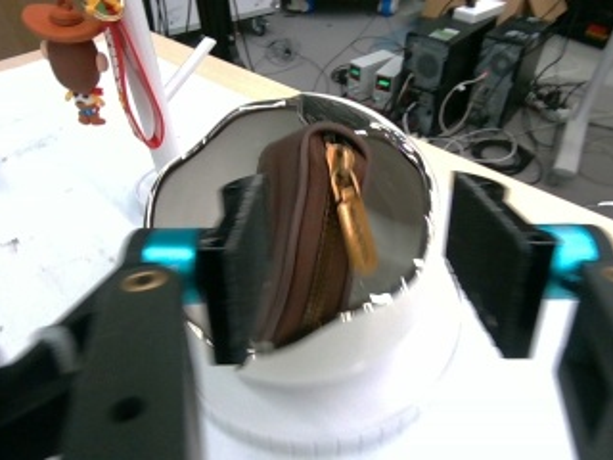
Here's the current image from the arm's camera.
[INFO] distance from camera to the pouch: 13.7 cm
